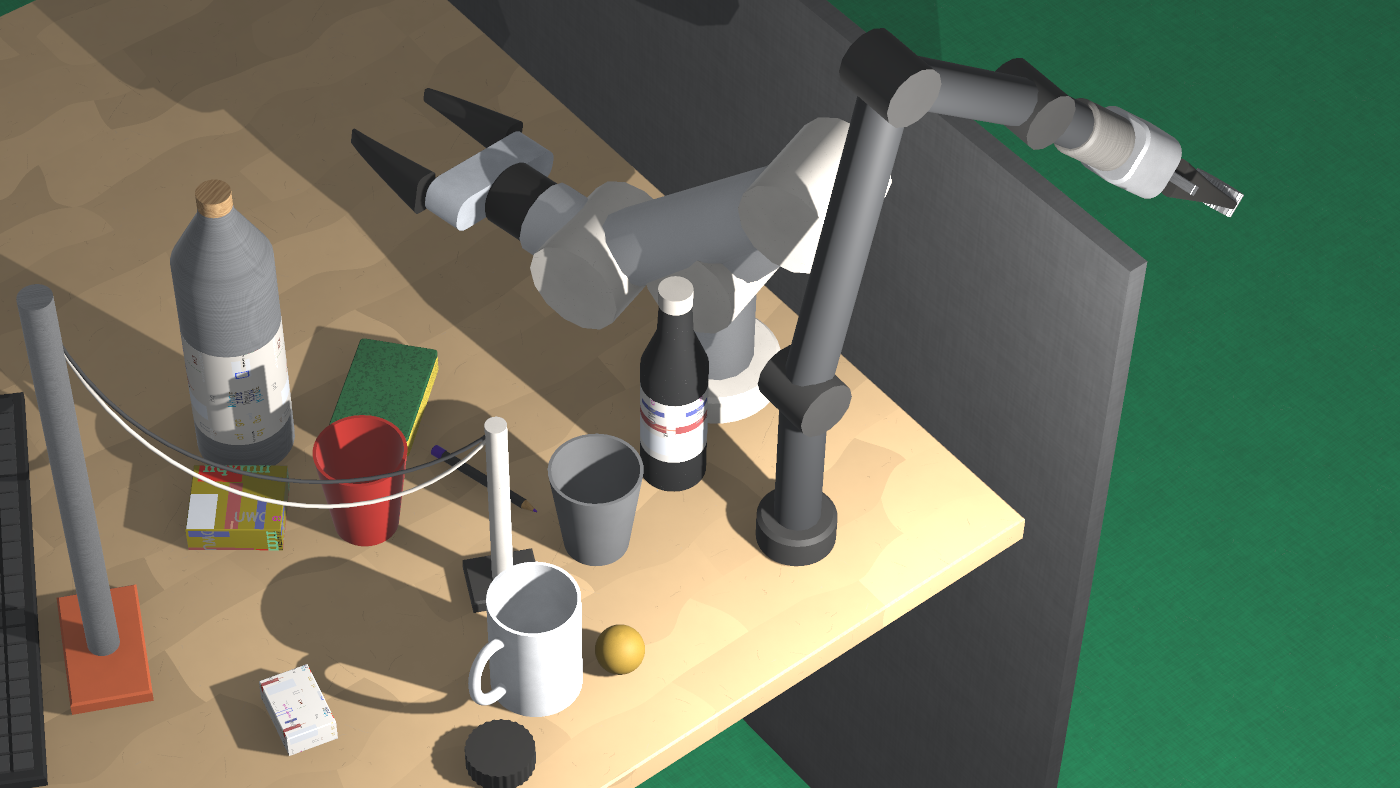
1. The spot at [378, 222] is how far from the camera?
3.10 metres.
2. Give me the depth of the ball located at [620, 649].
2.71 metres.
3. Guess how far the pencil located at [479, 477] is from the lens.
2.87 metres.
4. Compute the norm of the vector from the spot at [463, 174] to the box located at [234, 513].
0.37 metres.
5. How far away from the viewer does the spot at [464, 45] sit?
3.27 metres.
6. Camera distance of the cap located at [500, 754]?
2.66 metres.
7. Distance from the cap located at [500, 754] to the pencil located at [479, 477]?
0.31 metres.
